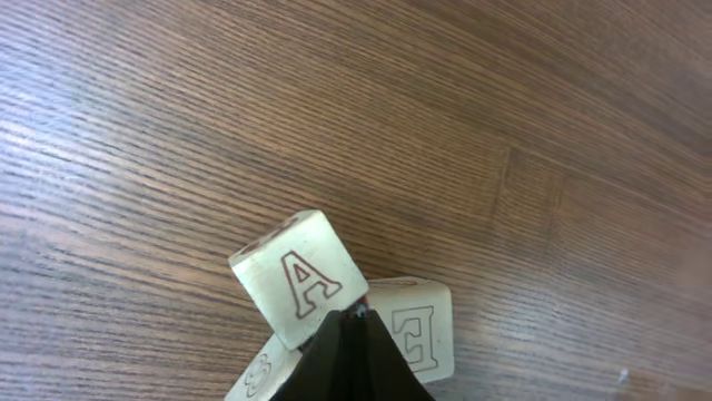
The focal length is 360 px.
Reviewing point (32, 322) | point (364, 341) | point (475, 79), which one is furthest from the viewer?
point (475, 79)

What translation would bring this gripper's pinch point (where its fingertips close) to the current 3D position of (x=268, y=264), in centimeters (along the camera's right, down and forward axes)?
(-2.3, -1.6, 0.5)

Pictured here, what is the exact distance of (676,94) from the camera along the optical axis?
0.732 feet

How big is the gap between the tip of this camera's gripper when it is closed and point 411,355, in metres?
0.030

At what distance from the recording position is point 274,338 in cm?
12.2

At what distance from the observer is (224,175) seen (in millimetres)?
127

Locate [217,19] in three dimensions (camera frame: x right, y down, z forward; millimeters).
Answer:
(-50, -66, 130)

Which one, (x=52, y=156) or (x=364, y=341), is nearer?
(x=364, y=341)

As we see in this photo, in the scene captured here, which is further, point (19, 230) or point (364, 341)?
point (19, 230)

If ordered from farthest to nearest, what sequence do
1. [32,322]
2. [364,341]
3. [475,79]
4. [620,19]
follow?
1. [620,19]
2. [475,79]
3. [32,322]
4. [364,341]

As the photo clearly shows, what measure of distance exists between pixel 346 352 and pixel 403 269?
0.245 feet

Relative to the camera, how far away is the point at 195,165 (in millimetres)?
124

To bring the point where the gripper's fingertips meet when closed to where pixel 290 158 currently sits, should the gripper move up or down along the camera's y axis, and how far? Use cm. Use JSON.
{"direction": "up", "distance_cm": 5.0}

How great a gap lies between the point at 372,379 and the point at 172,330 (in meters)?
0.086

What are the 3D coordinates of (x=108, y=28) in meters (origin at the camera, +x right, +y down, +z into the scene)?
(-0.081, -0.057, 0.117)

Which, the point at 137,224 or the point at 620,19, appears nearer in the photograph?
the point at 137,224

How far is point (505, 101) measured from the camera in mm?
174

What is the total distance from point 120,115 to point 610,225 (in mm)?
231

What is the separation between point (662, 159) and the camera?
0.214 meters

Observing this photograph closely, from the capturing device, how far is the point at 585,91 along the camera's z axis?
0.638 ft

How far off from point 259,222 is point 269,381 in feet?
0.173

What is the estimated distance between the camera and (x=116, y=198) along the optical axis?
0.114m

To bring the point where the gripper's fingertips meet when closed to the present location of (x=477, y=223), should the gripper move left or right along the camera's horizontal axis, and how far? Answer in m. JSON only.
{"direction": "right", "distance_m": 0.056}

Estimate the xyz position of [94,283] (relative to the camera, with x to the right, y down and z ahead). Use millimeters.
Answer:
(-81, 25, 111)

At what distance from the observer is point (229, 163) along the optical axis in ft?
0.419

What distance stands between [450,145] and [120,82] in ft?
0.418

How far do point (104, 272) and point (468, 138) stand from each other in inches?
5.89
